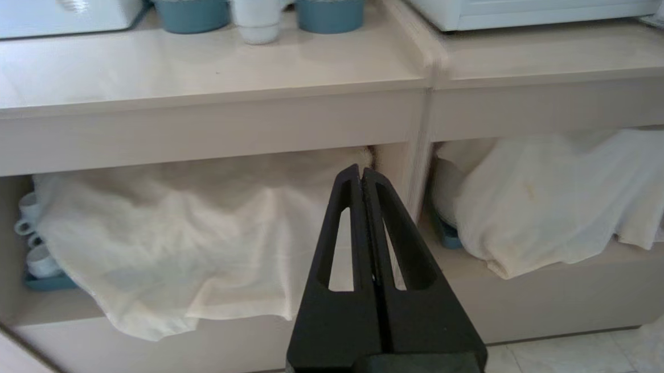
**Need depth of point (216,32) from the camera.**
61.8 centimetres

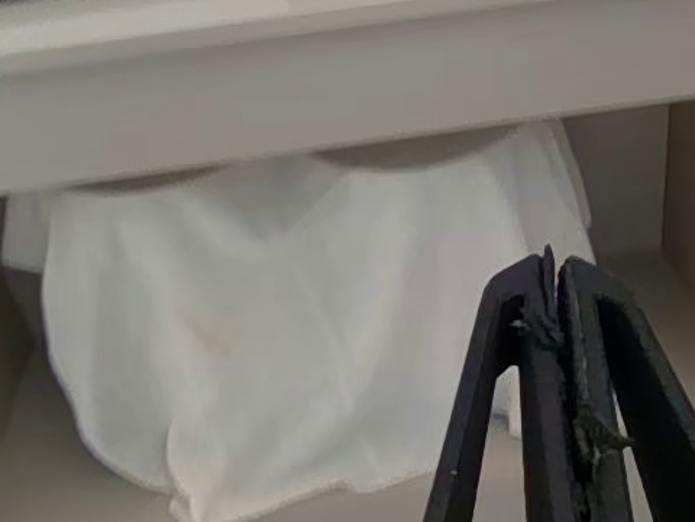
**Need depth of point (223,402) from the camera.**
92.2 centimetres

